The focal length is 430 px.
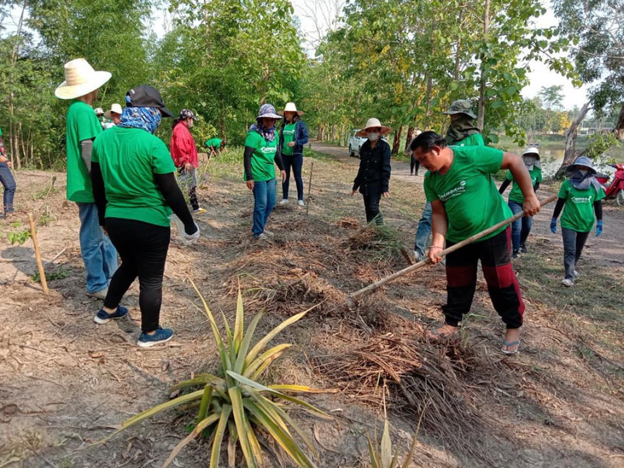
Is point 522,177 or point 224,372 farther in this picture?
point 522,177

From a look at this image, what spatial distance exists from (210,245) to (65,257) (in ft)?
5.65

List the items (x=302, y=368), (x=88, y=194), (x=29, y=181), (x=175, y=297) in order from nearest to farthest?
(x=302, y=368)
(x=88, y=194)
(x=175, y=297)
(x=29, y=181)

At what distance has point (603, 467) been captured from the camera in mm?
2375

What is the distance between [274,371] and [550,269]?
4.54 m

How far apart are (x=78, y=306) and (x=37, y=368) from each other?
0.91 meters

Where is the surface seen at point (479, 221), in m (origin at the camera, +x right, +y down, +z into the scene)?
(1.21, -0.09, 3.07)

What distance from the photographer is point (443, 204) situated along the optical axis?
3215mm

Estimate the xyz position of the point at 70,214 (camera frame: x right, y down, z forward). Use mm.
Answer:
(-3596, -283, 6336)

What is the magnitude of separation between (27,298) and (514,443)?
12.3 ft

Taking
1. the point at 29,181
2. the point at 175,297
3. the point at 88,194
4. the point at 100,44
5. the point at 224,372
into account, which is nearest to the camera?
the point at 224,372

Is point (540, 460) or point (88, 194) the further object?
point (88, 194)

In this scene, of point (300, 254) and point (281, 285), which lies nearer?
point (281, 285)

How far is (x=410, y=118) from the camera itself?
8.28 meters

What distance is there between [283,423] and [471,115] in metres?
3.73

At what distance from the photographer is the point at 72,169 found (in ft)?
10.8

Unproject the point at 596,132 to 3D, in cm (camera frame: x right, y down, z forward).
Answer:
(819, -292, 1227)

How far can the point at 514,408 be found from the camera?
277 centimetres

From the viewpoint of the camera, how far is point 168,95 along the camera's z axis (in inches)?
576

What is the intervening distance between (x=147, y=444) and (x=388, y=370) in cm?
143

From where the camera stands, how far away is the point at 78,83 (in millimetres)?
3268

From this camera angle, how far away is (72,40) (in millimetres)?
12617

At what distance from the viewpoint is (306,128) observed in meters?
7.86
